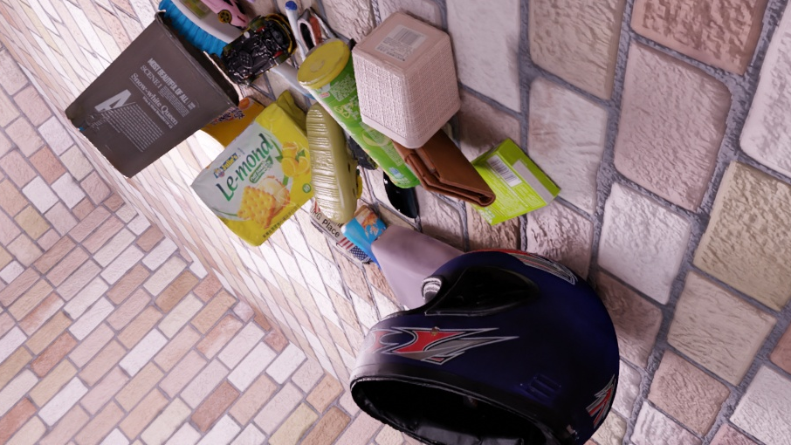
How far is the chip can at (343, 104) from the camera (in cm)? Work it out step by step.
Opposite edges: (328, 39), (405, 188)
Real size across the view ≈ 20.6 cm
Size in pixels = √((405 − 328)² + (188 − 39)²) = 168 px
Focal length ≈ 800 px
Distance = focal length × real size ÷ size in pixels = 800 × 20.6 ÷ 168 = 98.1 cm
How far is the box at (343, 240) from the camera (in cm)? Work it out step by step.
Opposite edges: (310, 208), (368, 264)
Real size across the view ≈ 14.5 cm
Size in pixels = √((368 − 310)² + (264 − 208)²) = 81 px
Distance = focal length × real size ÷ size in pixels = 800 × 14.5 ÷ 81 = 143.2 cm
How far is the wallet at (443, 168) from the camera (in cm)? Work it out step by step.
Opposite edges: (393, 141), (494, 200)
Real size across the view ≈ 13.4 cm
Size in pixels = √((494 − 393)² + (200 − 141)²) = 117 px
Distance = focal length × real size ÷ size in pixels = 800 × 13.4 ÷ 117 = 91.6 cm
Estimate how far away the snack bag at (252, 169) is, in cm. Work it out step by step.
Opposite edges: (209, 209), (304, 113)
Real size across the view ≈ 22.1 cm
Size in pixels = √((304 − 209)² + (209 − 113)²) = 135 px
Distance = focal length × real size ÷ size in pixels = 800 × 22.1 ÷ 135 = 131.0 cm
